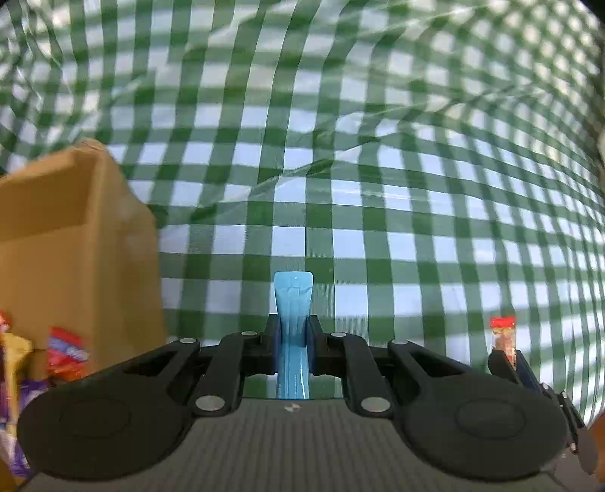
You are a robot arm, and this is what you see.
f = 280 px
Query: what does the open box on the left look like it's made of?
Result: cardboard
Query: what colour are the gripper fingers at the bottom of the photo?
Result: black
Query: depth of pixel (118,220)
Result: 6.8 inches
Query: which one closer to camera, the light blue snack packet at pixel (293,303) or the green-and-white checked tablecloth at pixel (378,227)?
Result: The light blue snack packet
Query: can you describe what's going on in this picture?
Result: a black gripper is reaching over a table covered with a checked cloth, with a slim, light-coloured packet between its fingers. on the left there's an open box with some colourful wrapped items inside. part of another dark gripper is visible at the right, near a small red-topped packet.
